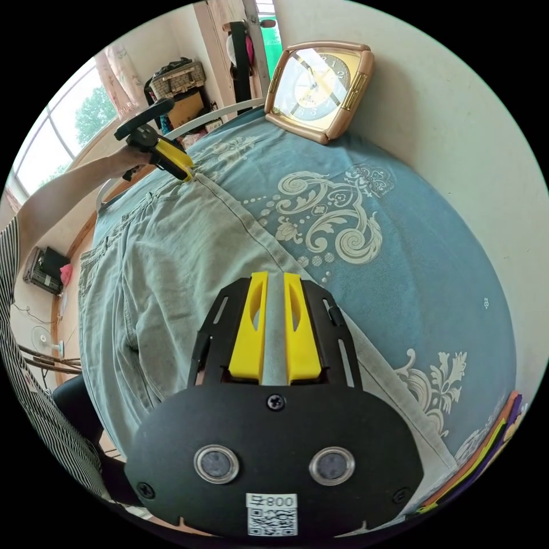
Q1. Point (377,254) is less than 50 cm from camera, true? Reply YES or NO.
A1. YES

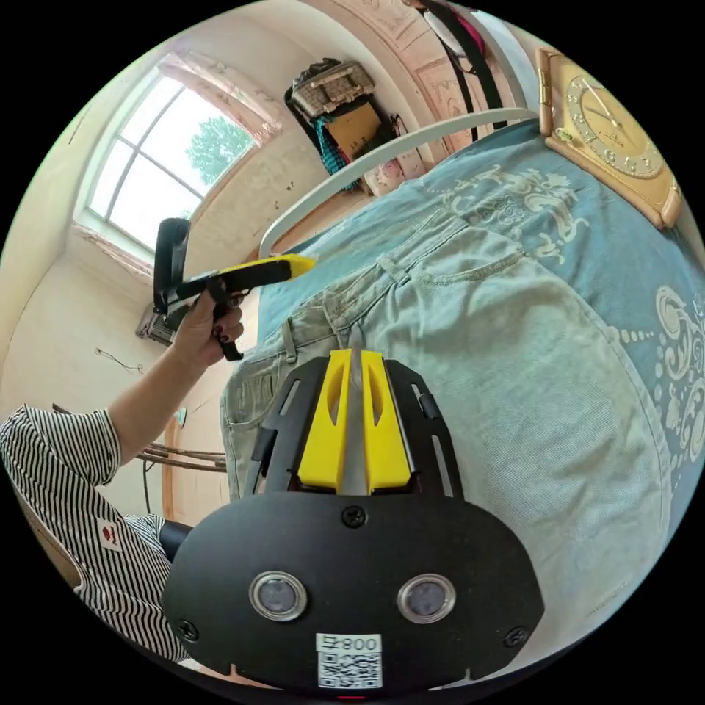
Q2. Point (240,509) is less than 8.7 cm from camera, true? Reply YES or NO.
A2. YES

